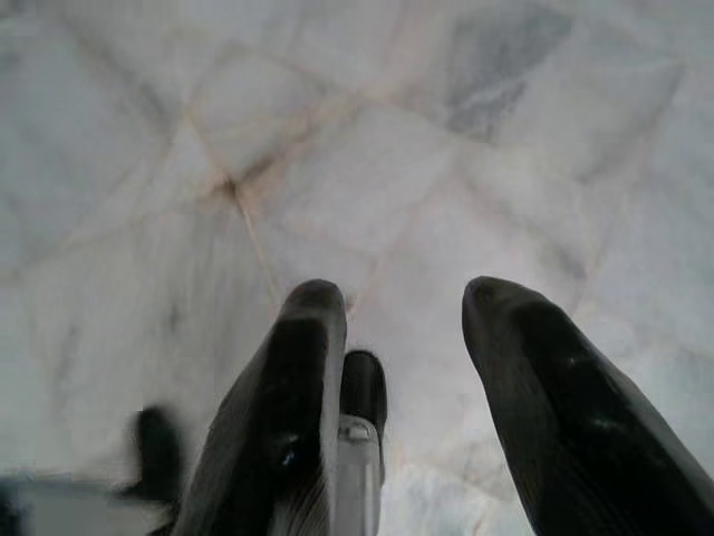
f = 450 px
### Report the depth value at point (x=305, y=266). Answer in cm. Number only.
68.6

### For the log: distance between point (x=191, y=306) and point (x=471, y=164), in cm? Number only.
48.4

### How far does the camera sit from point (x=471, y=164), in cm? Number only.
69.2

